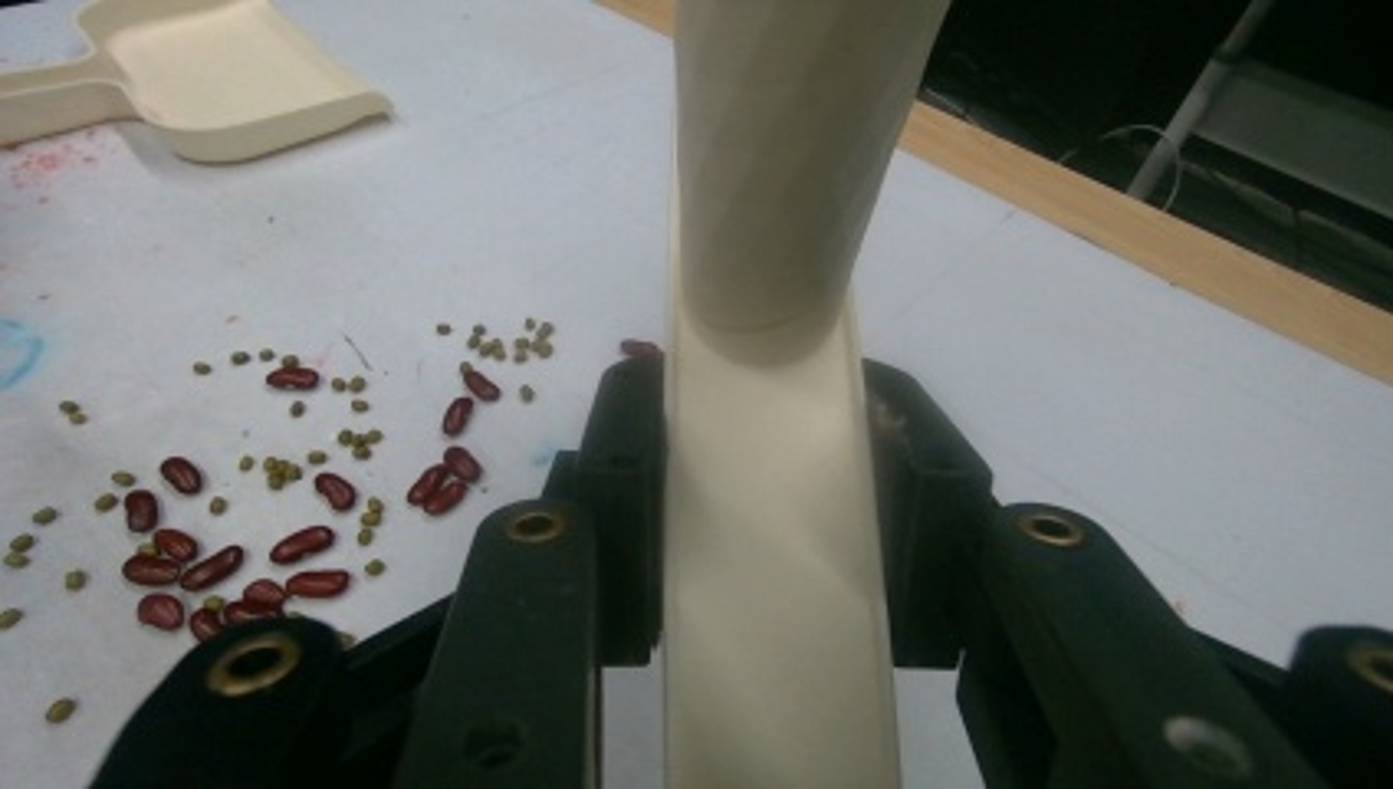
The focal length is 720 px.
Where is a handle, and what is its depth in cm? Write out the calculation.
Pixel: (64, 96)
Opposite edges: (54, 66), (68, 130)
Apparent size = sqrt((68 - 54)**2 + (130 - 66)**2) = 66 px
Physical size ~ 3.3 cm
Depth = focal length * physical size / apparent size = 720 * 3.3 / 66 = 36.0 cm
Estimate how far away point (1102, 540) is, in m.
0.071
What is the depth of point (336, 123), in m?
0.351
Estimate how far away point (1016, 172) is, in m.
0.412
